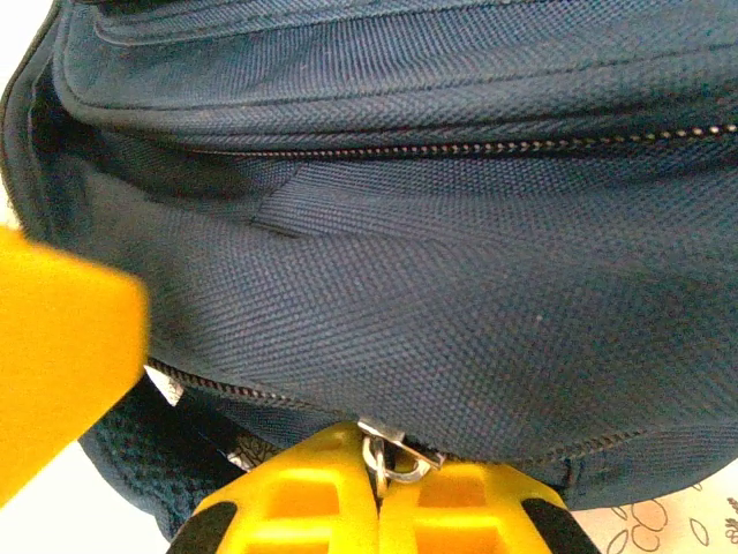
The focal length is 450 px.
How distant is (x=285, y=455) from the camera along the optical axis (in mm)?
76

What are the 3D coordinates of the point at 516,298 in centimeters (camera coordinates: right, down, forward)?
(2.1, 0.3, 6.6)

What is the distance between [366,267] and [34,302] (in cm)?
4.4

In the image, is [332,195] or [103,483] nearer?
[332,195]

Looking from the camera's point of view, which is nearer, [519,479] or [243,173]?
[519,479]

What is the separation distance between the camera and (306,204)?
85 mm

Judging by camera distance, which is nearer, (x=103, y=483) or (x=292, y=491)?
(x=292, y=491)

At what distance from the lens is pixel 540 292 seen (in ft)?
0.216

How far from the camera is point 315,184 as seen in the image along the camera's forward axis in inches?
3.40

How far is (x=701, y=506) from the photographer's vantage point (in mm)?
120

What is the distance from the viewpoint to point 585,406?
0.065 metres

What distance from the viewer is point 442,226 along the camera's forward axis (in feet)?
0.242

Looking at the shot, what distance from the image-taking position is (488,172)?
7.6 cm

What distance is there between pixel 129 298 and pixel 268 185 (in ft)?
0.133

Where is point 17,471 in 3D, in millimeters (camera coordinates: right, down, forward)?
(-35, 19, 44)

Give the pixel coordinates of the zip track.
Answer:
(231,390)

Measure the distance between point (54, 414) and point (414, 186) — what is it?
61 mm
